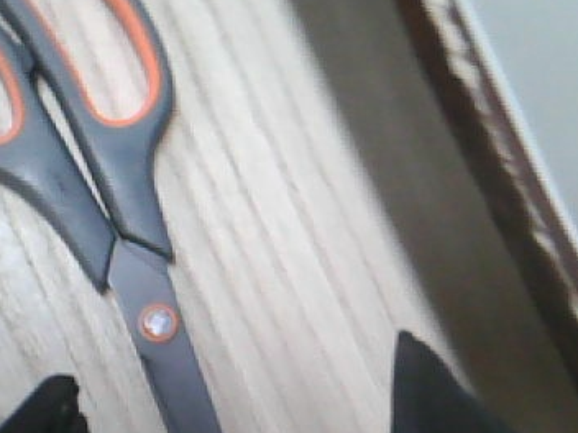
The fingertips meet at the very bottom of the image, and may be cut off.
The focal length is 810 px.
What's the lateral misalignment of the scissors relative to the jaws? Report lengths in centimeters.
Answer:
2.9 cm to the left
How much farther forward along the gripper's axis is the scissors than the fingertips? Report lengths in centimeters.
Answer:
8.2 cm
